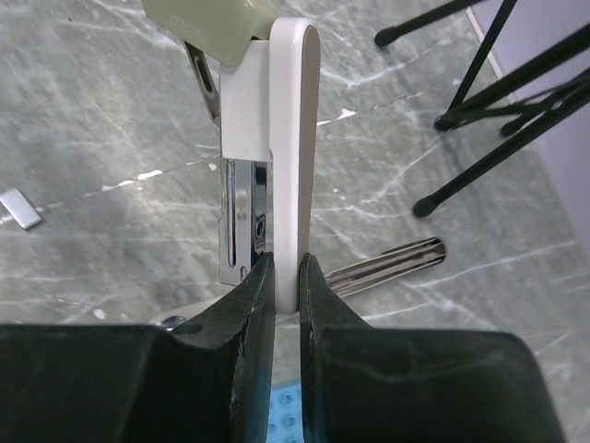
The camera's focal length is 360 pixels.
The point at (206, 298) to the point at (352, 31), how far, in centimetres? Digits only.

33.9

Who's closer to the camera, the point at (352, 31) or the point at (206, 298)?

point at (206, 298)

how far away is the point at (498, 320) from the camera in this shot
Measure in centimetres. Digits only.

41.8

i need the depth for the point at (21, 188)
Measure in centimetres. Digits only.

25.1

Camera distance of the point at (122, 158), in centimetres? Digits only.

28.3

depth from camera for the point at (515, 248)
Measure in centimetres. Digits only.

45.9

how far is it the point at (485, 255) to the point at (21, 188)
Measure in centimetres. Digits only.

45.9

If I drew a straight line from the point at (122, 158) to the point at (515, 248), how long would it be, in centimetres? Digits only.

45.8

